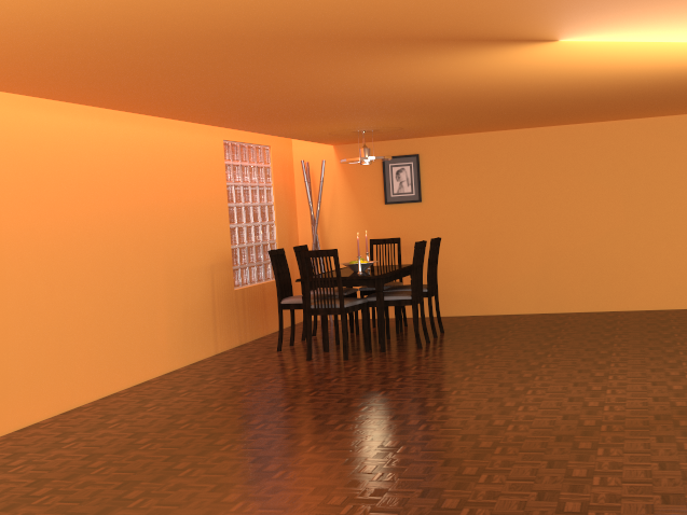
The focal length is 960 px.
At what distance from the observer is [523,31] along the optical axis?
3.82 meters

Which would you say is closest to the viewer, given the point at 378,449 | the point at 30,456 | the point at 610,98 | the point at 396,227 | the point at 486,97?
the point at 378,449

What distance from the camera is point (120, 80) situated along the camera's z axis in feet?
14.3

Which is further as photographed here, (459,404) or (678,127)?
(678,127)

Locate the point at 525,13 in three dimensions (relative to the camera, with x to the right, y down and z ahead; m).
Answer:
(0.65, -0.87, 3.45)

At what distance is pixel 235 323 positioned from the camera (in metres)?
7.95

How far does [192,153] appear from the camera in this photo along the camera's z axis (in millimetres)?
7340

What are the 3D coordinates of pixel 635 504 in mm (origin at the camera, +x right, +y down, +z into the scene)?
(988, 837, 3212)

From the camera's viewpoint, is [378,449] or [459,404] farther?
[459,404]

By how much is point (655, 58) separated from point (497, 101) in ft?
5.34

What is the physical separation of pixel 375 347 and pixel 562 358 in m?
1.60

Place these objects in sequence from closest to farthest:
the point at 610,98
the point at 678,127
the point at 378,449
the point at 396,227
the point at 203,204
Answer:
the point at 378,449
the point at 610,98
the point at 203,204
the point at 678,127
the point at 396,227

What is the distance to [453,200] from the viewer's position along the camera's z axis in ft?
29.7

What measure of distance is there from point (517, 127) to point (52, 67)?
550cm

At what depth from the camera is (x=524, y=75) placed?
5149 mm

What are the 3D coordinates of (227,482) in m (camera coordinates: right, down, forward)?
(-0.47, 0.90, 3.82)

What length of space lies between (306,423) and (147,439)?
79 centimetres

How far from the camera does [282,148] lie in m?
9.22

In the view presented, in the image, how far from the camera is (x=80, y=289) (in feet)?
18.9

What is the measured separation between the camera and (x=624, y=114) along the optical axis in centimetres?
804

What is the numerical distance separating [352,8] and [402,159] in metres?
6.03

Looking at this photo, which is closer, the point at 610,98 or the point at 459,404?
the point at 459,404

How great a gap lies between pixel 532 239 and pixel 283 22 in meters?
5.93
